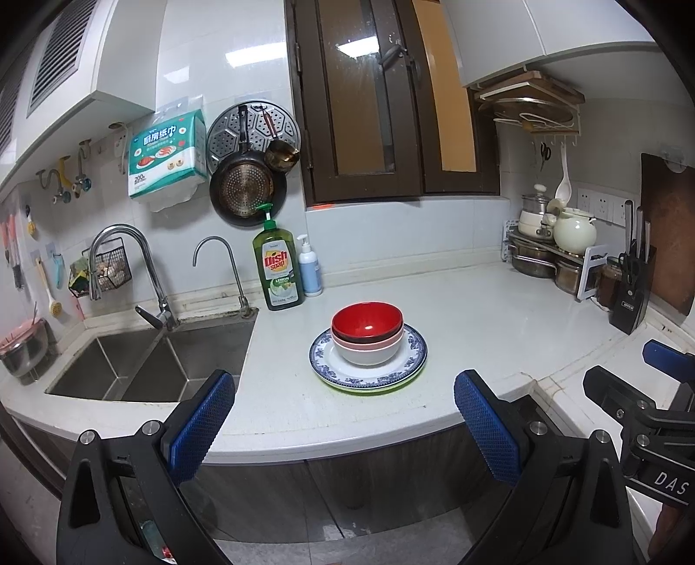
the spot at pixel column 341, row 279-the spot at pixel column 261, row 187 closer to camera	The spot at pixel column 261, row 187
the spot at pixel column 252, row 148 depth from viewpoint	64.5 cm
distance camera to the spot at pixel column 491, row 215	85.2 cm
